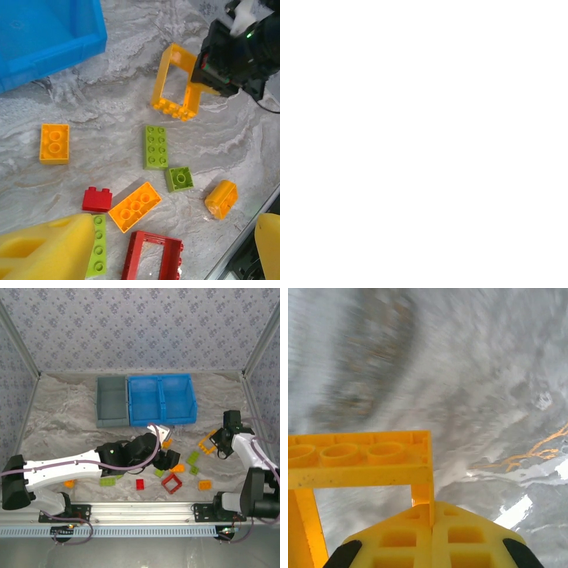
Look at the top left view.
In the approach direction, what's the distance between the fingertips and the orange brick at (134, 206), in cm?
15.5 cm

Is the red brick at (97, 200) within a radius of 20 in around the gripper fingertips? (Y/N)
Y

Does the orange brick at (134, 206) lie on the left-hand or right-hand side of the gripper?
left

